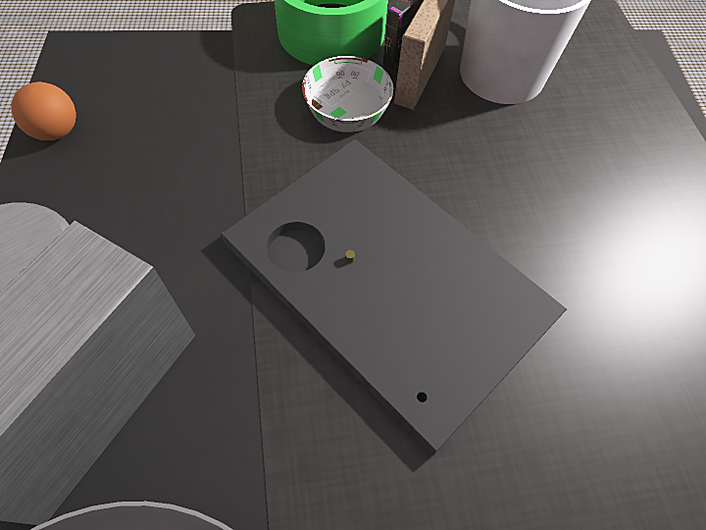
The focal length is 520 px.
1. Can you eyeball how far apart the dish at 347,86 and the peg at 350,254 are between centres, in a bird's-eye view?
About 146 millimeters.
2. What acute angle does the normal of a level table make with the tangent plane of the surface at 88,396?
About 0°.
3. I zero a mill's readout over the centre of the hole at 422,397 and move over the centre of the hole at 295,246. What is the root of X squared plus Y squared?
About 121 millimeters.
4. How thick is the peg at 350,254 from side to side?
About 6 millimeters.
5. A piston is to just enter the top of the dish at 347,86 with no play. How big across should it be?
About 66 millimeters.
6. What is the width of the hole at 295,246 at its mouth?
About 38 millimeters.
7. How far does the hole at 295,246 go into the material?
About 10 millimeters.
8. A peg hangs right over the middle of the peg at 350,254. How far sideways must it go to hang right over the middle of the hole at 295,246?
About 36 millimeters.
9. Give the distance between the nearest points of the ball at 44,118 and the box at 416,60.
About 235 millimeters.
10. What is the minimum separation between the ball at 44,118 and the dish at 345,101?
About 164 millimeters.
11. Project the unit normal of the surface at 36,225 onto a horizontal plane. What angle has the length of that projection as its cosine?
About 90°.
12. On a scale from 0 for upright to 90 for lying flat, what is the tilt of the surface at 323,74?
About 19°.
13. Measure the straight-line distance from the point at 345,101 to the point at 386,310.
About 184 millimeters.
